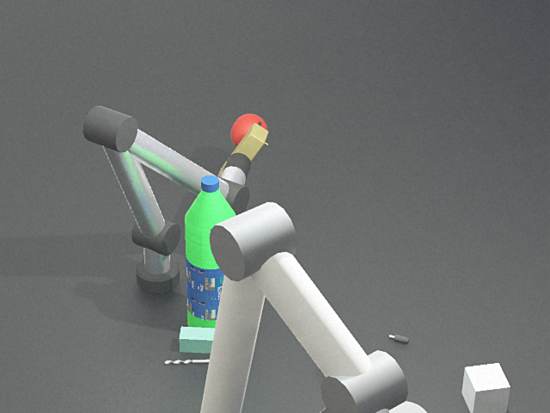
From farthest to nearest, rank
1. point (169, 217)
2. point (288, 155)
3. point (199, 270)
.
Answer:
point (288, 155) > point (169, 217) > point (199, 270)

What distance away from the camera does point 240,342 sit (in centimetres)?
188.7

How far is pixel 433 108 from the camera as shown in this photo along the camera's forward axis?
315.2 cm

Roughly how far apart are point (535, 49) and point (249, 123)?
3.140 ft

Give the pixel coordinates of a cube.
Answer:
[485, 389]

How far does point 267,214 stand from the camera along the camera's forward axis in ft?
5.815

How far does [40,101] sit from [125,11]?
0.462m

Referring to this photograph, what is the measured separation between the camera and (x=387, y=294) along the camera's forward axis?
2.609 metres

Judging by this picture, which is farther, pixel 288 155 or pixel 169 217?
pixel 288 155

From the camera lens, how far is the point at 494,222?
9.191ft

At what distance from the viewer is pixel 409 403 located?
2.209 m

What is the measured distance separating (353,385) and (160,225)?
2.704 feet

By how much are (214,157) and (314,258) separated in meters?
0.402

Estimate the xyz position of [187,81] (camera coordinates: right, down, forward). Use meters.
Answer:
(-0.201, -0.289, 3.234)

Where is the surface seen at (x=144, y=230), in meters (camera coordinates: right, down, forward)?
(-0.234, 0.043, 2.518)

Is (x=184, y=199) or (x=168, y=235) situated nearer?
(x=168, y=235)

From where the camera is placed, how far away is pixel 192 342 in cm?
245.6

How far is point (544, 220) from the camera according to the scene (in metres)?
2.809
